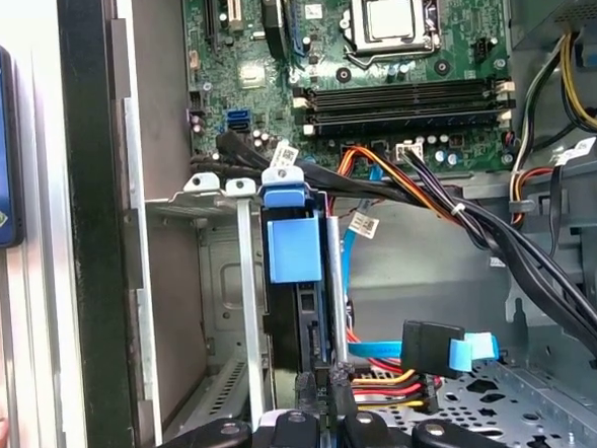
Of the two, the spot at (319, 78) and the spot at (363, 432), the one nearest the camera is the spot at (363, 432).
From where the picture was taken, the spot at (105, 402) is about 15.0 cm away.
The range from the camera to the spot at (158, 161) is 24.4 cm.
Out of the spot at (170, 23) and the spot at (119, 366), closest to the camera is the spot at (119, 366).
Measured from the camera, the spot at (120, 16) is 16.0 cm away.
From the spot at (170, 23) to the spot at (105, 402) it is 25.5 cm.
